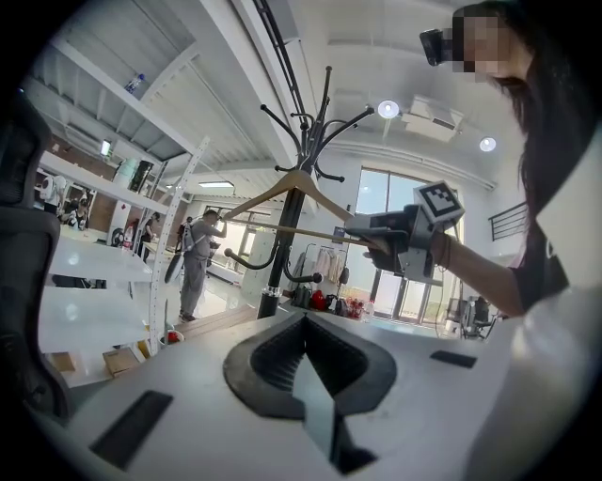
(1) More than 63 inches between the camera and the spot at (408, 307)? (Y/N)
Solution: Y
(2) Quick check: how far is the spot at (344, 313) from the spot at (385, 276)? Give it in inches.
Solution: 62.1 inches
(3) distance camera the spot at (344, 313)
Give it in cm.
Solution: 298.4 centimeters
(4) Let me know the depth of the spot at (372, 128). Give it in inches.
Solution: 141.3 inches
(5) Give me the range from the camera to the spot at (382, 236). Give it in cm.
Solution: 21.4 centimeters
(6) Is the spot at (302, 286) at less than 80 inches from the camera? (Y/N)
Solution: N
